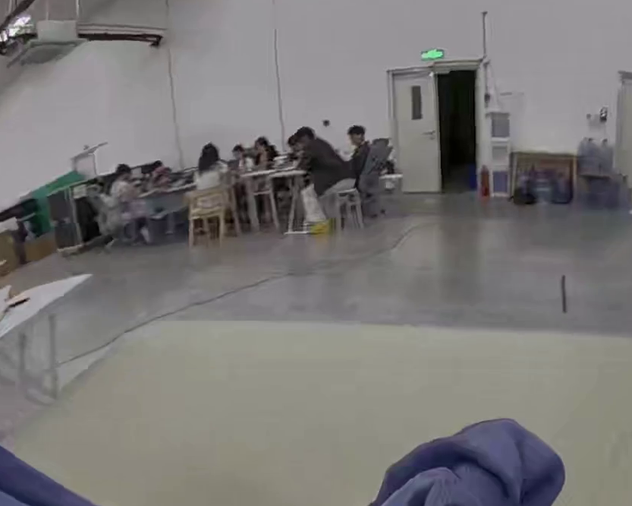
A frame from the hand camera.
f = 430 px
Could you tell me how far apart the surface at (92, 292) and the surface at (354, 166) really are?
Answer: 3.31m.
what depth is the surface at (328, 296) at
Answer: 3.05m.
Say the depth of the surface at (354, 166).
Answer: 5.14m.
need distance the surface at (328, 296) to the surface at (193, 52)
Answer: 7.07m.
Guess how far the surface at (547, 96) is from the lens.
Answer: 5.81m.
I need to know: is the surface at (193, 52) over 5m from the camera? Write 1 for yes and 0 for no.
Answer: 1
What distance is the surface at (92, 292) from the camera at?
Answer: 4.67m.
